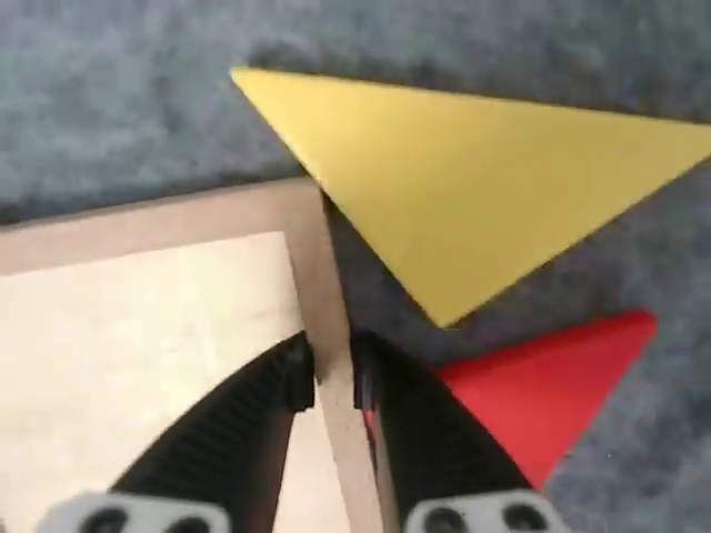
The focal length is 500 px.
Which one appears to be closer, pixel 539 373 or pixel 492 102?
pixel 492 102

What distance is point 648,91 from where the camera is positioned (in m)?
0.099

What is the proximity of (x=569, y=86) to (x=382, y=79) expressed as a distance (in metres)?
0.037

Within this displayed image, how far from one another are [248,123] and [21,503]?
5.12 inches

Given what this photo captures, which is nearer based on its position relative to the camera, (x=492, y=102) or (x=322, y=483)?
(x=492, y=102)

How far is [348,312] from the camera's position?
122 millimetres

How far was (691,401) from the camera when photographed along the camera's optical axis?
122mm

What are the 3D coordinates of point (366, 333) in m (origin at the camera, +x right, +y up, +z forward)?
(0.004, -0.017, 0.121)

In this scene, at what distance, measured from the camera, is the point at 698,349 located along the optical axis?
11.7cm

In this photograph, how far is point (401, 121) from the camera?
95mm

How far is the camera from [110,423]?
0.136 metres

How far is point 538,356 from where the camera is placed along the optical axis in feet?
0.377

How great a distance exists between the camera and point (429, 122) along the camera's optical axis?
9.4 cm

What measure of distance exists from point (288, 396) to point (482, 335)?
0.048 meters

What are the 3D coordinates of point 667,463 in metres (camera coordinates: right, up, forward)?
(0.081, -0.051, 0.128)

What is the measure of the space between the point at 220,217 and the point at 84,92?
0.042 m

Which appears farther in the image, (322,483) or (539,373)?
(322,483)

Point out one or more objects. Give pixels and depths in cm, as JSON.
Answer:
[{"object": "red triangle", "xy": [543, 389], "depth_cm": 11.8}, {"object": "yellow triangle", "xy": [466, 179], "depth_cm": 9.6}]
